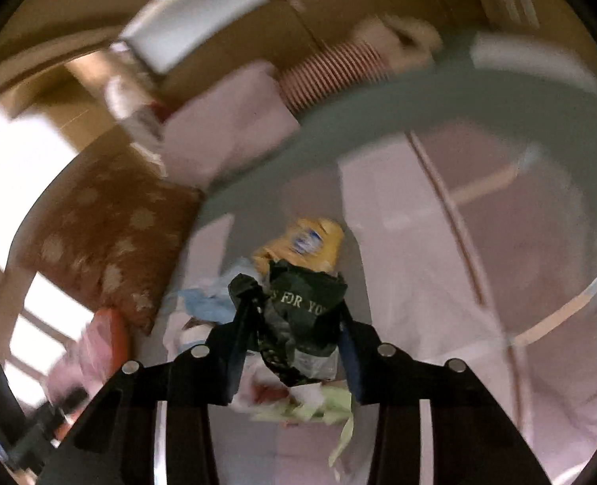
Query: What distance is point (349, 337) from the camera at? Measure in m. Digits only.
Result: 0.088
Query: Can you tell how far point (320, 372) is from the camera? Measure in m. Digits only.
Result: 0.108
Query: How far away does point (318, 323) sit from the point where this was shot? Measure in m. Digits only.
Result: 0.101
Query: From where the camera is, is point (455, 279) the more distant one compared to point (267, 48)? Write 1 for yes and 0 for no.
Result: 0
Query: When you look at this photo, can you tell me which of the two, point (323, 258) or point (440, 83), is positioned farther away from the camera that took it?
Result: point (440, 83)
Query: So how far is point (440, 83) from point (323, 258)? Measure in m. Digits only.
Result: 0.598
